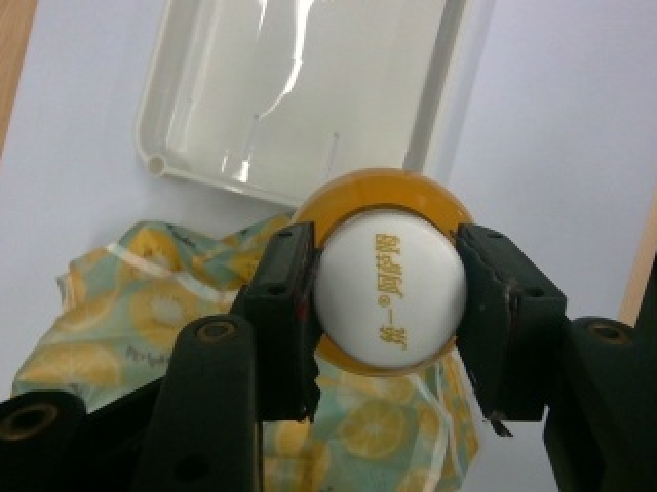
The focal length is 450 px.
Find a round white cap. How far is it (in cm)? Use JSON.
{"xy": [391, 273], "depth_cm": 9.2}
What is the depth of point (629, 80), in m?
0.313
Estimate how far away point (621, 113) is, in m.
0.314
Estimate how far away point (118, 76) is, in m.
0.354
